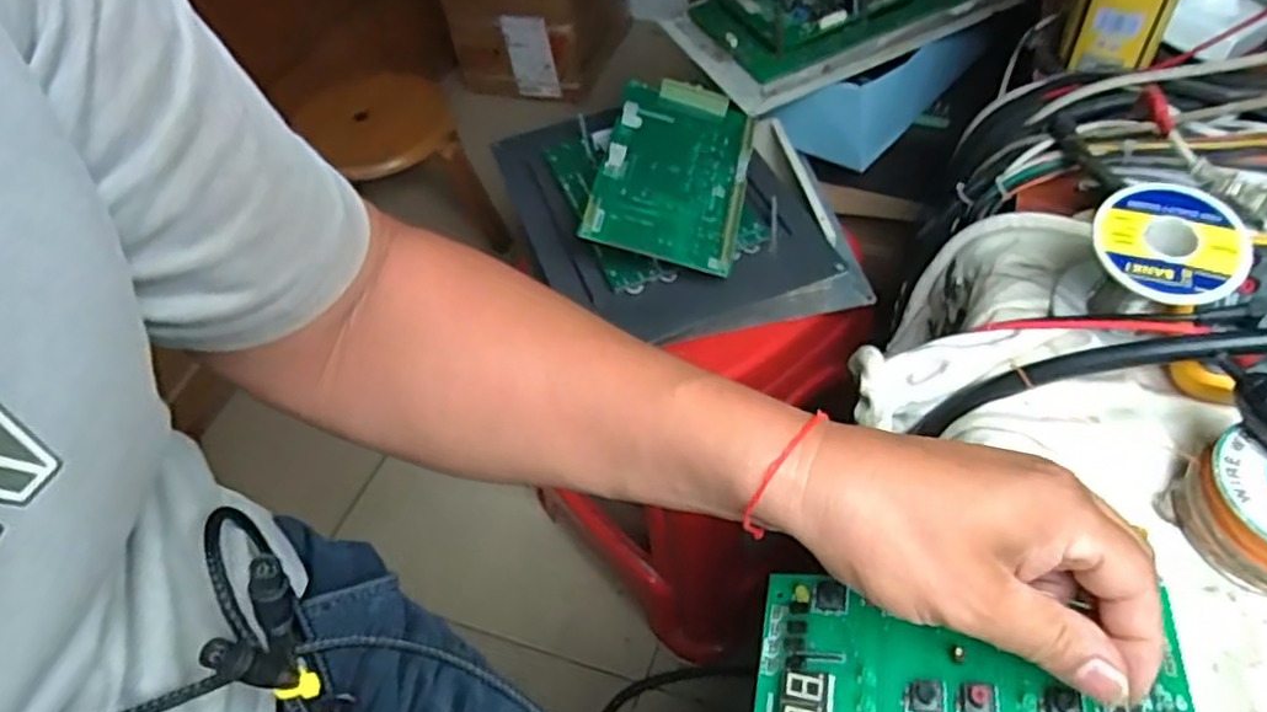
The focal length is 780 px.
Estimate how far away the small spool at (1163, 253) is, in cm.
35.4
